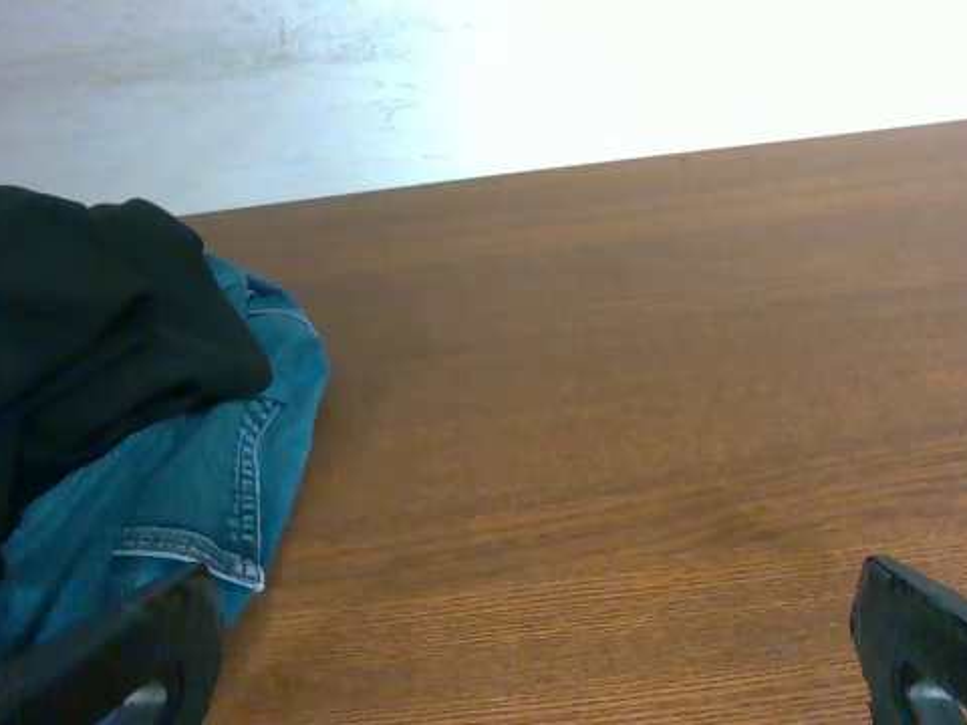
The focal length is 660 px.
Which way is the cloth at x=71, y=333 from the fingertips, left or right, and how far? In centimetres, please.
17.7 to the left
remaining TCP advance to the cloth at x=71, y=333? In centimetres, please. Leave out the unit.
15.3
